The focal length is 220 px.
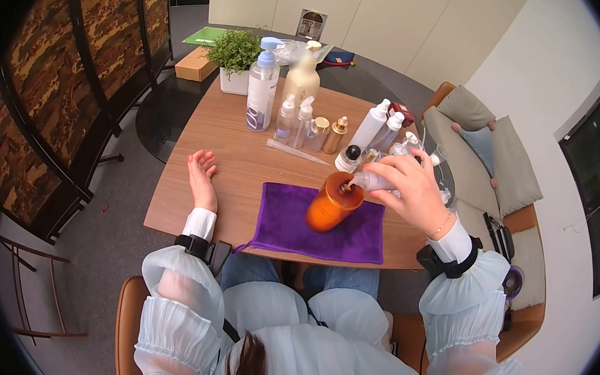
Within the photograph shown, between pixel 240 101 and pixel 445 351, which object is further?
pixel 240 101

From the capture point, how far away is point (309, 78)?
43.1cm

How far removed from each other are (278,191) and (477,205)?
1210 mm

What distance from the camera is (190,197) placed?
399 millimetres

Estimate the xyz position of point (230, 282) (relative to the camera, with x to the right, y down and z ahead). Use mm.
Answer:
(-175, 236, 479)

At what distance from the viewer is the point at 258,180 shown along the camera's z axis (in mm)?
474

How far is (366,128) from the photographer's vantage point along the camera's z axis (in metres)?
0.48

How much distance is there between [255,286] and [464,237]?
451mm

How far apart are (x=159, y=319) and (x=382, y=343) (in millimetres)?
578

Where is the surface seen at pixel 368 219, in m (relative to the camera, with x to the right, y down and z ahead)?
(0.156, 0.074, 0.474)

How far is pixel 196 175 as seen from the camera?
1.169ft

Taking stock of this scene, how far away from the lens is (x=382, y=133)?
0.51m

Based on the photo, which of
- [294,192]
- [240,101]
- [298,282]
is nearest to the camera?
[294,192]

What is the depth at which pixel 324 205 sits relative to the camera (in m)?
0.36

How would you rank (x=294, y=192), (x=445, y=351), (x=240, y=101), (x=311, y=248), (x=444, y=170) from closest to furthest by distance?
1. (x=445, y=351)
2. (x=311, y=248)
3. (x=294, y=192)
4. (x=240, y=101)
5. (x=444, y=170)

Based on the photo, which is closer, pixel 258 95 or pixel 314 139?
pixel 258 95

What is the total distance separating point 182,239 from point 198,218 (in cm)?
4.9

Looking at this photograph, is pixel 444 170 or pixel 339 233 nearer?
pixel 339 233

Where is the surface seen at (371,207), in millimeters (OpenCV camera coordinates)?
(169, 46, 488)

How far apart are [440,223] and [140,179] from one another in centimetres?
137.7

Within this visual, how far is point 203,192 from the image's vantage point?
361 mm

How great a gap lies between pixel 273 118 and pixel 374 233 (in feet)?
1.24

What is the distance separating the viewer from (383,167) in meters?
0.27
